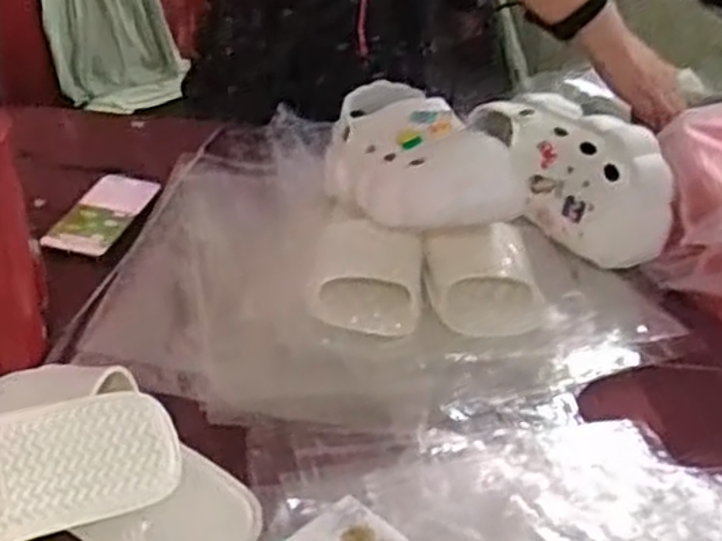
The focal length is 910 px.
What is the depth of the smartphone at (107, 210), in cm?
95.8
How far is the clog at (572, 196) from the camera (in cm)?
91.8
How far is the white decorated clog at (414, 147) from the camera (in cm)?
86.0
